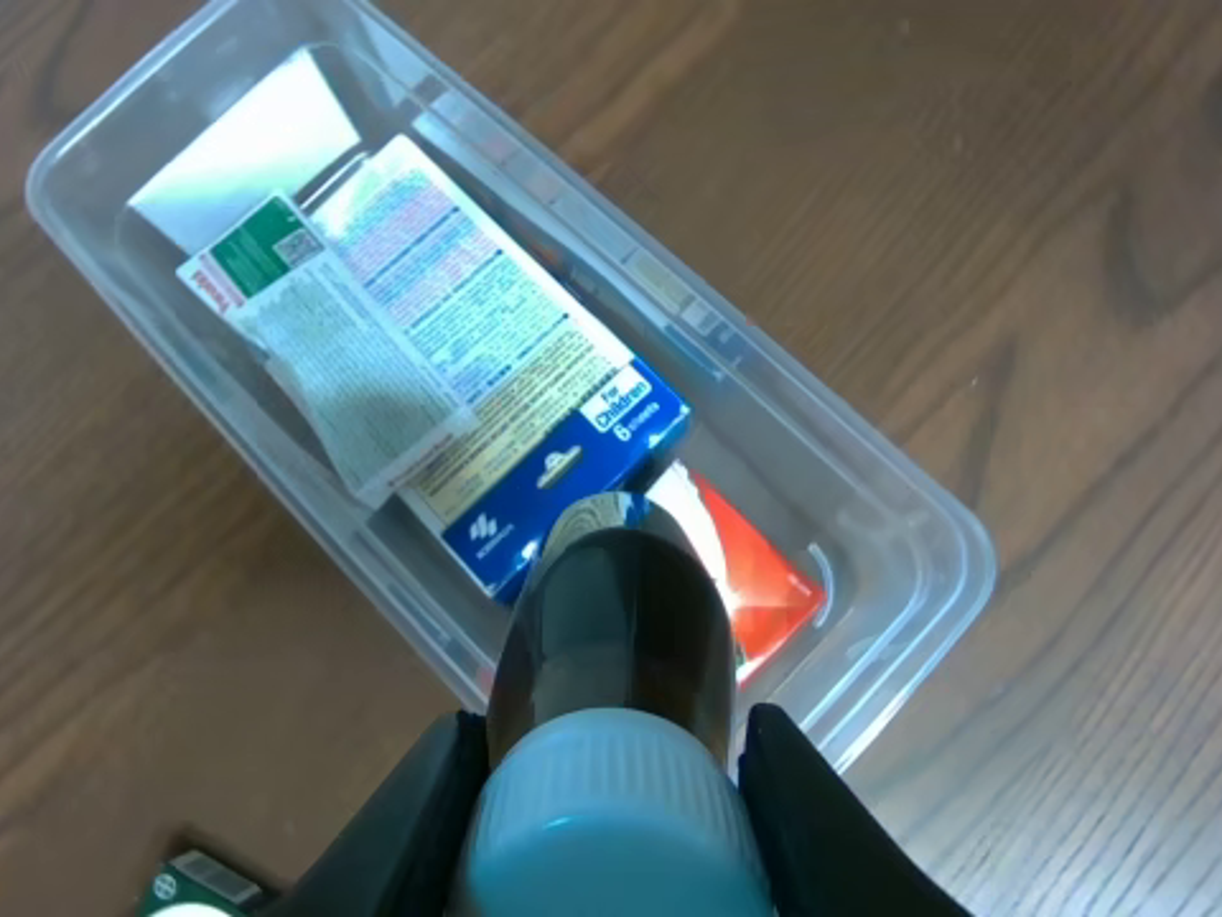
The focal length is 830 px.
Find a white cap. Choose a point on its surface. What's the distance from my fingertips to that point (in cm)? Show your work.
Where the fingertips would meet: at (580, 751), depth: about 9.5 cm
White cap: at (609, 826), depth: about 6.7 cm
Forward = object depth - fingertip depth = 6.7 - 9.5 = -2.8 cm
Right of the fingertips: about 0.3 cm
Down from the fingertips: about -0.4 cm
Distance = sqrt(forward^2 + right^2 + down^2) = sqrt((-2.8)^2 + 0.3^2 + (-0.4)^2) = 2.8 cm
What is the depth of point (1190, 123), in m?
0.341
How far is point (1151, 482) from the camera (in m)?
0.310
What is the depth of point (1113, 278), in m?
0.330
